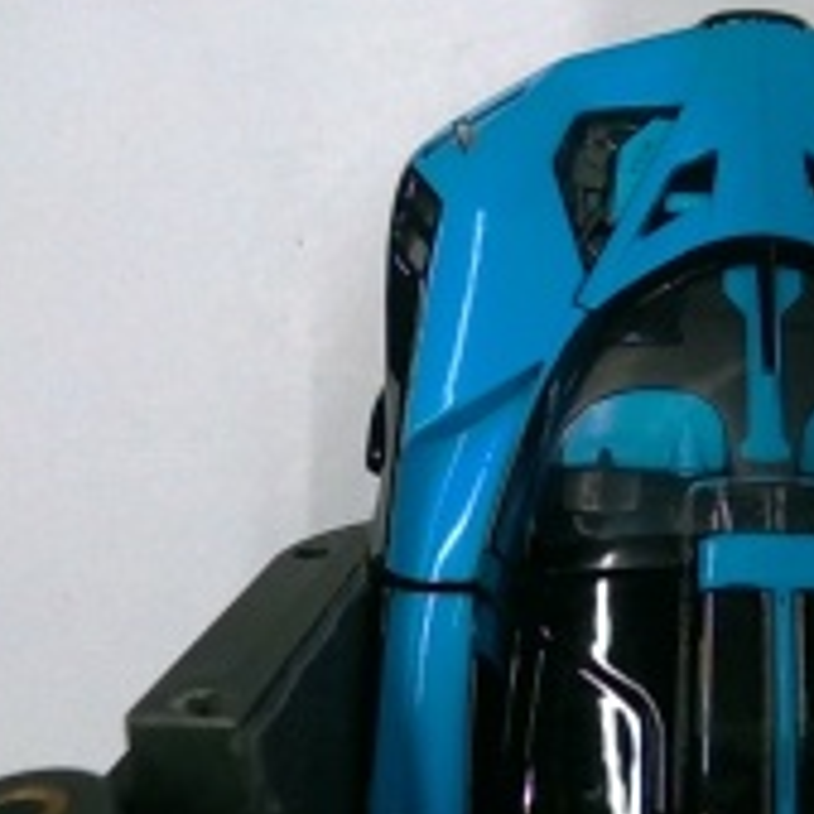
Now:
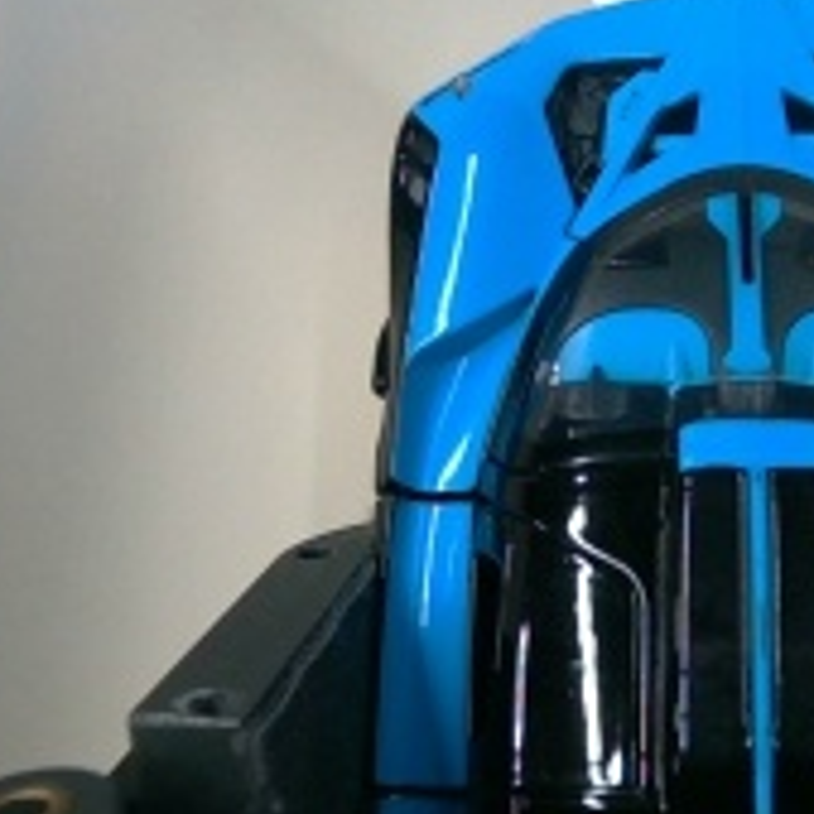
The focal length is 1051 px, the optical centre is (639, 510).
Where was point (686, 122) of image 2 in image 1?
moved
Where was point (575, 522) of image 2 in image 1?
moved
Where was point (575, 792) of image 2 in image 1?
moved
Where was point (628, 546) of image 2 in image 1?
moved
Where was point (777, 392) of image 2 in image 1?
moved
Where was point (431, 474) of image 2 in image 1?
moved
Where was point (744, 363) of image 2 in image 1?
moved
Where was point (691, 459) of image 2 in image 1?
moved
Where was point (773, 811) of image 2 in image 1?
moved
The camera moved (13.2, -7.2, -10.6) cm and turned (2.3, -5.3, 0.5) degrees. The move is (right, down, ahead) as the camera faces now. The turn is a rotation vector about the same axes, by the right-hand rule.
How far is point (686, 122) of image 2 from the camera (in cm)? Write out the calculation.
Match in image 1: it moved, so can't triangulate
Depth by eye ≈ 9.3 cm
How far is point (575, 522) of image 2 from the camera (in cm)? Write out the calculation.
Match in image 1: it moved, so can't triangulate
Depth by eye ≈ 8.4 cm
